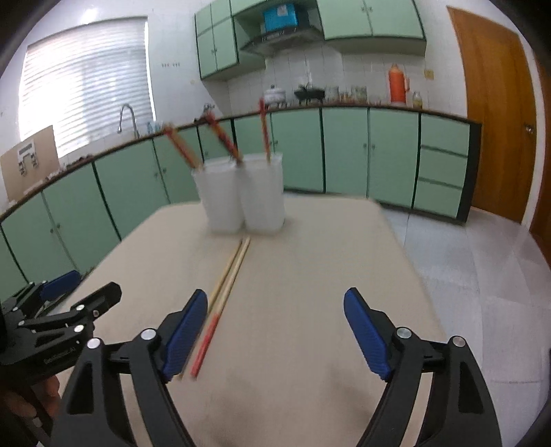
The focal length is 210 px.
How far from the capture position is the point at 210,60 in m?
1.657

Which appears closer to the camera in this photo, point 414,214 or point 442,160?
point 442,160

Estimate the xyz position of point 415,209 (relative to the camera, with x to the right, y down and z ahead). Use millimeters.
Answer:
(1016, -182, 1298)

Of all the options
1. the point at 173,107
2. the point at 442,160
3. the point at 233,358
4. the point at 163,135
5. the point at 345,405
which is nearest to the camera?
the point at 345,405

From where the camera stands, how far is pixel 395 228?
4.009ft

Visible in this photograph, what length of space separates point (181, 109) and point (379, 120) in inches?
75.98

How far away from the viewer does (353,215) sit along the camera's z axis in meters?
0.385

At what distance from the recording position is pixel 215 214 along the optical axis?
1.178ft

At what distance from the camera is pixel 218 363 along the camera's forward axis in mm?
166

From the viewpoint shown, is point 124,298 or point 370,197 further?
point 370,197

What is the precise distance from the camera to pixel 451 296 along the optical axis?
69.2cm

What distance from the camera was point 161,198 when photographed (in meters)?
1.428

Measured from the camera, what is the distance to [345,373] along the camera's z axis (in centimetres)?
14.5

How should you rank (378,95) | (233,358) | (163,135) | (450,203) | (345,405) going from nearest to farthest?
(345,405), (233,358), (450,203), (163,135), (378,95)

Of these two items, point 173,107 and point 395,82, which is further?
point 173,107

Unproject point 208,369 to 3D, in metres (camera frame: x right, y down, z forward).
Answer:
(-0.063, 0.126, 0.161)

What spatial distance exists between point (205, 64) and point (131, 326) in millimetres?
2611

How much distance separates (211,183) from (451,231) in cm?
153.3

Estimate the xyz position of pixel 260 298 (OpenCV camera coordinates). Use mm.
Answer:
(-18, 75, 236)

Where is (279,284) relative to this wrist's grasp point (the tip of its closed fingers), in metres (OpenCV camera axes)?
(0.004, 0.025, 0.124)

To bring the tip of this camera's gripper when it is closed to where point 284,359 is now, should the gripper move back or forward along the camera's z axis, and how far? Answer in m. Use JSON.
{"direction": "forward", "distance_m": 0.038}

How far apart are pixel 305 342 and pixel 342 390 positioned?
61 mm

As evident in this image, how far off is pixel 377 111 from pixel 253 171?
1.300 meters

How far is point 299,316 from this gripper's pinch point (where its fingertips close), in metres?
0.096

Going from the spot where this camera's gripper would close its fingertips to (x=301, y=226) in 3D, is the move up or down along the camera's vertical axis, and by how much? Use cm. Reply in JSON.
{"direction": "up", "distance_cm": 5.0}

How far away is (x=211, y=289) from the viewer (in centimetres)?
25.7

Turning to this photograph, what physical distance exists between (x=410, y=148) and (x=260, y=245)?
1.340 m
